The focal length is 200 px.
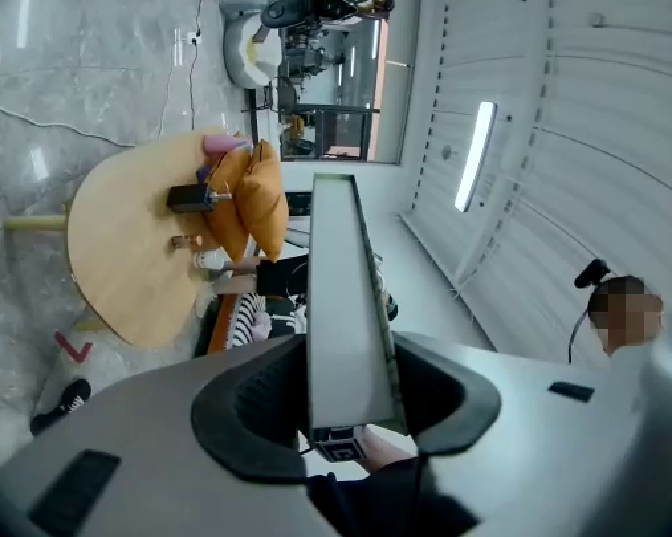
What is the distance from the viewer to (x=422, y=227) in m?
3.361

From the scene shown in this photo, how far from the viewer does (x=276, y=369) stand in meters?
0.077

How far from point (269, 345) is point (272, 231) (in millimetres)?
721

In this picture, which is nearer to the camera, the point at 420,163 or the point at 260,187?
the point at 260,187

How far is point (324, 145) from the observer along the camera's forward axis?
9.781 feet

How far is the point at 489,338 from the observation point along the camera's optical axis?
1.688 metres

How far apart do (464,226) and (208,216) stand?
2900 millimetres

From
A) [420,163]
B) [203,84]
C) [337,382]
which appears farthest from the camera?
[420,163]

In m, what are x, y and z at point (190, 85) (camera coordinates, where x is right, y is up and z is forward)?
(-1.017, 1.182, 0.838)

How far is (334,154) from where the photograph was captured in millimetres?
3104

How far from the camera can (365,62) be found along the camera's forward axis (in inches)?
84.50

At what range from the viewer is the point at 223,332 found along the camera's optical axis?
1.180 meters

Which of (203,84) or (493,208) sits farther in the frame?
(493,208)

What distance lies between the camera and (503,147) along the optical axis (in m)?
1.470

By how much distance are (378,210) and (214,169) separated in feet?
10.752

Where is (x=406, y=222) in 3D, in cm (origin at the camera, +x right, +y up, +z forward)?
(127.6, 82.9, 341.4)

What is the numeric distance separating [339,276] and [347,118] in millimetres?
3626

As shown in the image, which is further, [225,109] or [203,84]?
[225,109]

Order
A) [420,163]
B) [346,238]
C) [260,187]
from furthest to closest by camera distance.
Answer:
[420,163] → [260,187] → [346,238]

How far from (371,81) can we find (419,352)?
3.822 meters

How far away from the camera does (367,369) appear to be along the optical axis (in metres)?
0.082

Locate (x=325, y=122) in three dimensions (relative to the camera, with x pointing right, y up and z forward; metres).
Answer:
(-0.201, 2.375, 2.750)

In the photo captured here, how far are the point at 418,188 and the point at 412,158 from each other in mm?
574
